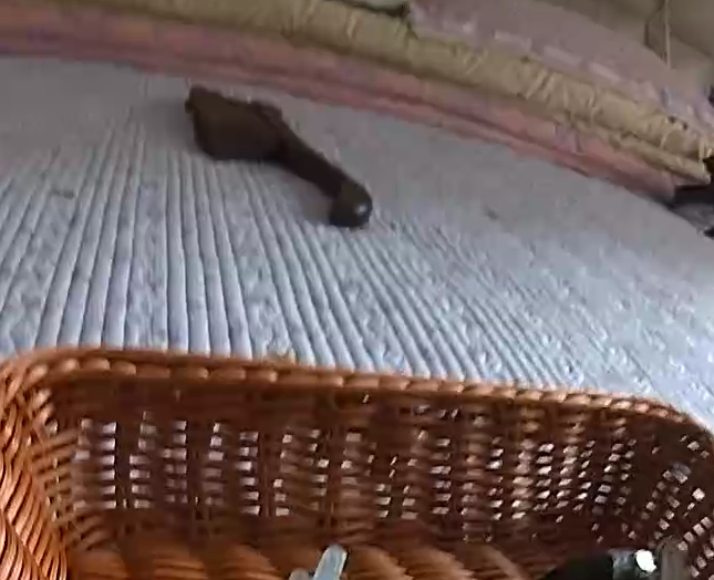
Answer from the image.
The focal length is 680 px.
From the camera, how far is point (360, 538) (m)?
0.233
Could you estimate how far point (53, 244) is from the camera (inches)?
15.2
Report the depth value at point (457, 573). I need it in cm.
22.5
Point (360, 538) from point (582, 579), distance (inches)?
3.4
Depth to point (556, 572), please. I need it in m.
0.183
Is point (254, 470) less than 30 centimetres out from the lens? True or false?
True.
